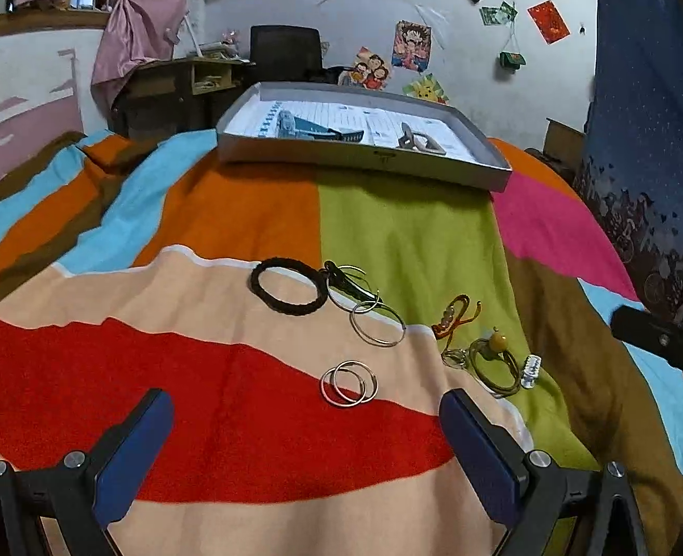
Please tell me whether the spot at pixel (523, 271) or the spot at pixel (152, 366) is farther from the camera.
It would be the spot at pixel (523, 271).
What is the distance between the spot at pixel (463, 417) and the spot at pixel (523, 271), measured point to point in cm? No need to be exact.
It's about 29 centimetres.
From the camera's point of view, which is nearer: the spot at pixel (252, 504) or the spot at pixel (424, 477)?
Closer: the spot at pixel (252, 504)
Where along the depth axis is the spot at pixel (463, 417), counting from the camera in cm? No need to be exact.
Depth: 9 centimetres.
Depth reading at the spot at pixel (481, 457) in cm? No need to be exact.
I'd estimate 7 centimetres.
